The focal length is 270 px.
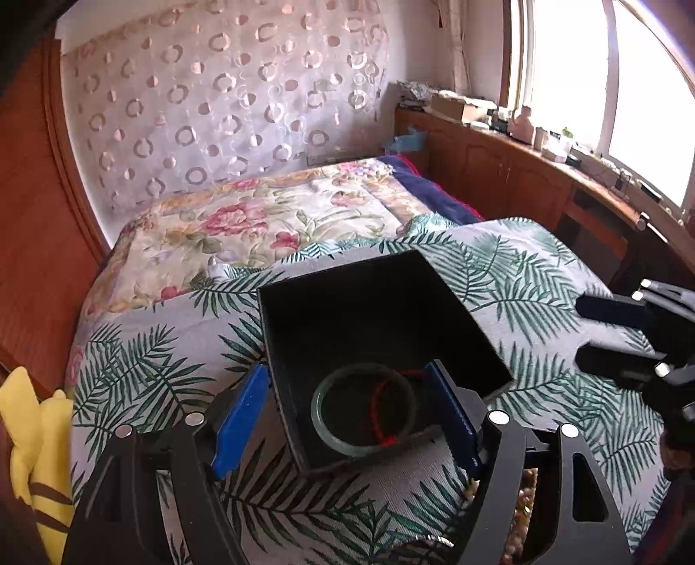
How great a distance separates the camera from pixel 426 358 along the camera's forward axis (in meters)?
0.197

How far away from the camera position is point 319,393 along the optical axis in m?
0.173

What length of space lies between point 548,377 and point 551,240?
0.261 metres

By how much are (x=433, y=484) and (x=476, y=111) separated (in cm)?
185.8

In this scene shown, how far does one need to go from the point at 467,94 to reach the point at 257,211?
1793 millimetres

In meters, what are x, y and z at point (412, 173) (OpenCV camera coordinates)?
(0.323, -0.546, 1.234)

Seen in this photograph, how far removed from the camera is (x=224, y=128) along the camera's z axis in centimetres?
148.3

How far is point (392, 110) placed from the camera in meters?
1.842

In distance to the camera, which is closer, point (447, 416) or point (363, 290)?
point (447, 416)

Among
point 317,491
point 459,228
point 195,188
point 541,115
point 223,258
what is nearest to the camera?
point 317,491

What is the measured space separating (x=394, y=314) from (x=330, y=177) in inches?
43.65

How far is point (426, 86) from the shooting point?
160.5 centimetres

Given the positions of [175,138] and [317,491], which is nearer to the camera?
[317,491]

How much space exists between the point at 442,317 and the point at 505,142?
1440 mm

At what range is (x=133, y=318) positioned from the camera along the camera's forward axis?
0.757ft

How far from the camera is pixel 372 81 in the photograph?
1612 mm

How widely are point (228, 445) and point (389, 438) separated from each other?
124 mm

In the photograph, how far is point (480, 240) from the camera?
1.048 feet

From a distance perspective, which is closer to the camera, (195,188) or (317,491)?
(317,491)

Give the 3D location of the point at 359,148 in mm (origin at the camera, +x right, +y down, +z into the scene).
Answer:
(95, -1070, 1944)

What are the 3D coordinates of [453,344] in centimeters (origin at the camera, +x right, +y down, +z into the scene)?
(7.7, 4.5, 18.0)

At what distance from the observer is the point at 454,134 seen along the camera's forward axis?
1.422 meters

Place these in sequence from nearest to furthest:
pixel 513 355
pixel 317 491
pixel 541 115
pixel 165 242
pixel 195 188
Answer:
pixel 317 491 < pixel 513 355 < pixel 165 242 < pixel 541 115 < pixel 195 188
